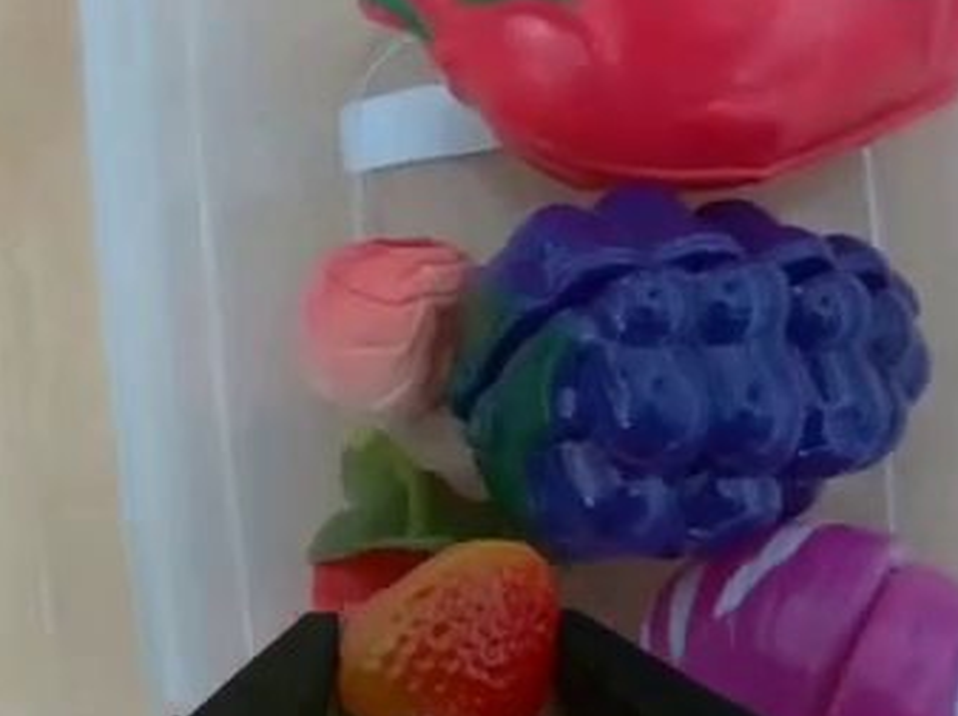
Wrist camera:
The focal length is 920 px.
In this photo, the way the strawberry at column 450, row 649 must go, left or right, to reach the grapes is right.
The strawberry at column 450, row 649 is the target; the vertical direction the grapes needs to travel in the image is down.
